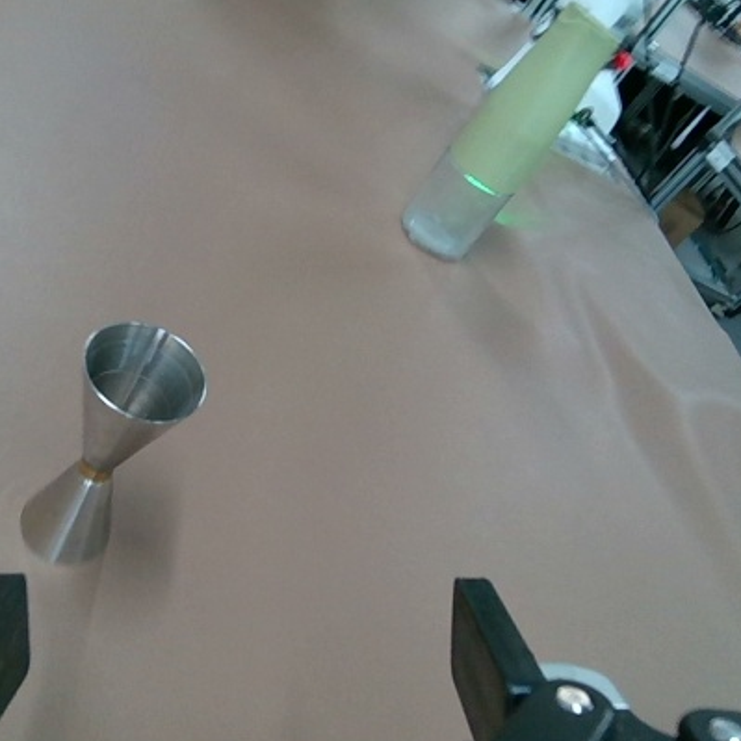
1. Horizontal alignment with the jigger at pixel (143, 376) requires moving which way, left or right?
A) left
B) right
A) left
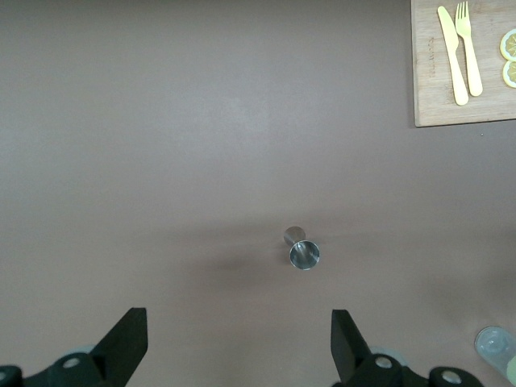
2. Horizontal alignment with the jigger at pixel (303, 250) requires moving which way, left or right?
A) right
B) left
A) right
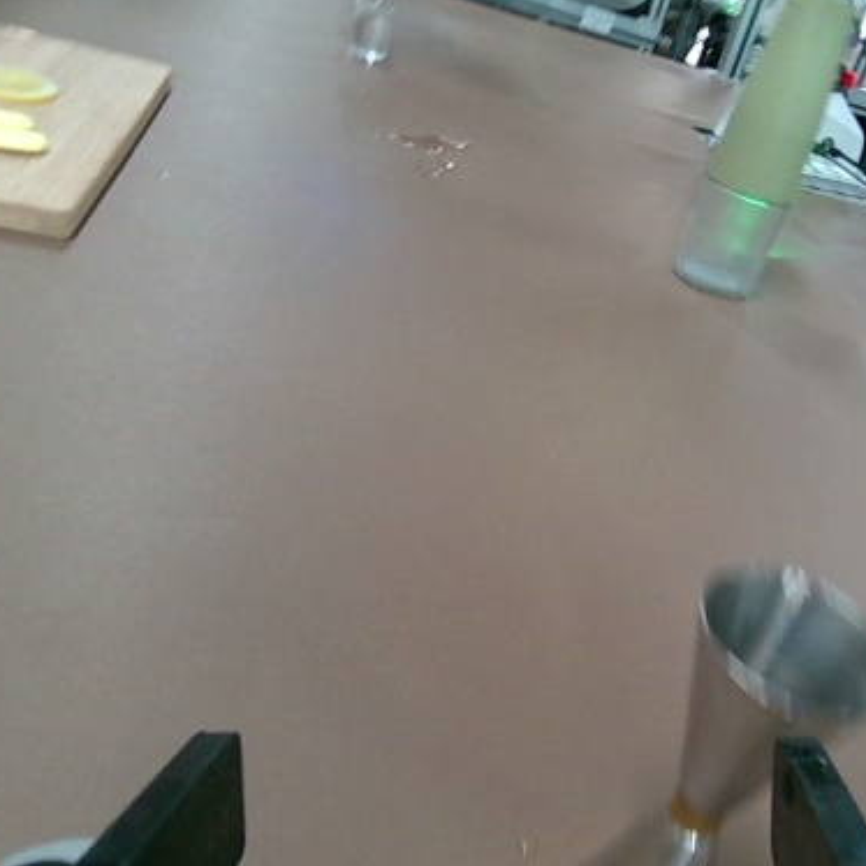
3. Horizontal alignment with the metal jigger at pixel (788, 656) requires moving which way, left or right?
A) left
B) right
B) right
